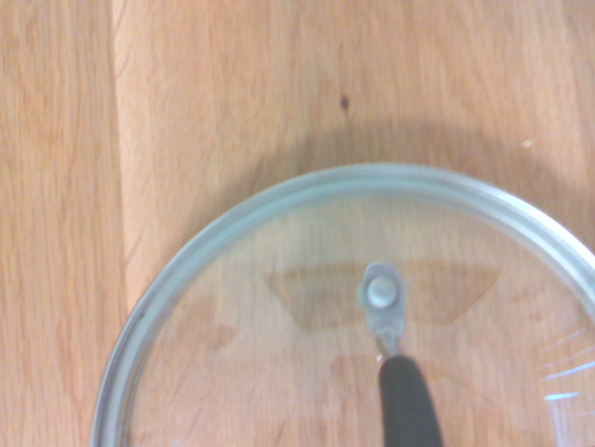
I'd like to know the distance between point (x=495, y=414) and point (x=90, y=318). Answer in centimetres. Answer: 13.6
Depth of point (x=548, y=74) from the viewer, in centimetres? Answer: 19.6
the depth at point (x=133, y=79), in centimetres? Answer: 19.6
Depth reading at point (x=93, y=413), in centimetres? Answer: 18.1
please estimate depth for point (x=192, y=67)
Answer in centimetres. Answer: 19.7
the depth at point (x=90, y=318), in centimetres? Answer: 18.6
Measure how far point (x=46, y=386) and point (x=548, y=74) are from each other. Answer in centimetres. Answer: 19.7
How far does the camera sit from point (x=46, y=386), in centimetres? Answer: 18.4
